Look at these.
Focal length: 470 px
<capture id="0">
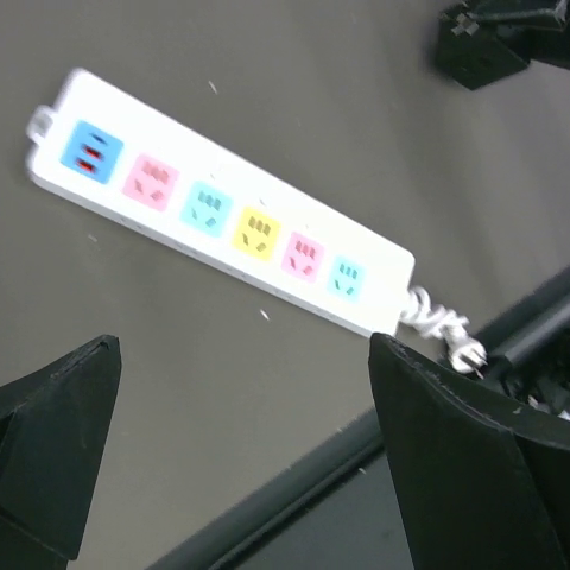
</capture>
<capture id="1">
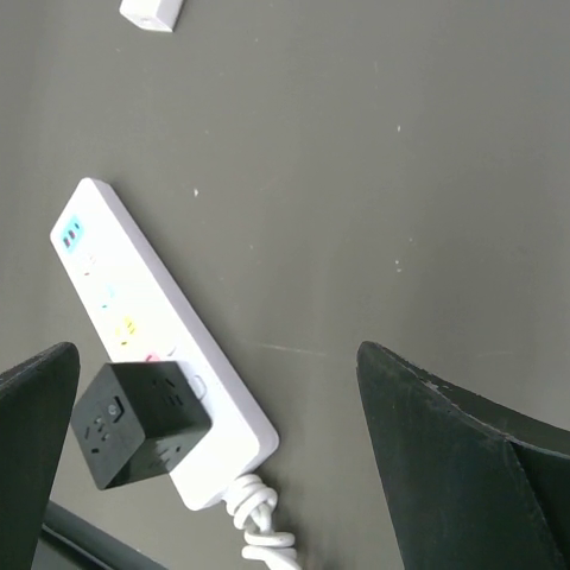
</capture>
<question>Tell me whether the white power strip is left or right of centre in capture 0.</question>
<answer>left</answer>
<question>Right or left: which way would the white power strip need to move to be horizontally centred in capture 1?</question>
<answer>right</answer>
